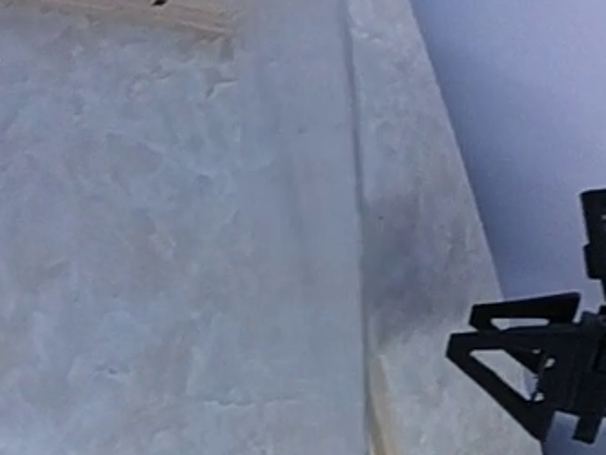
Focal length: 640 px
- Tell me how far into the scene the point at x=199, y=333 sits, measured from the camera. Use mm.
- About 304 mm
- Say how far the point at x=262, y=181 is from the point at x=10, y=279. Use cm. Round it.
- About 17 cm
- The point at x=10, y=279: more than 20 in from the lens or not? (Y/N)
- N
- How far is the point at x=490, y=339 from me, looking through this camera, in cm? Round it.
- About 36 cm
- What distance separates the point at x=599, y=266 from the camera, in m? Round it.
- About 0.36 m
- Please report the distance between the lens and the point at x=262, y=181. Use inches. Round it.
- About 15 in
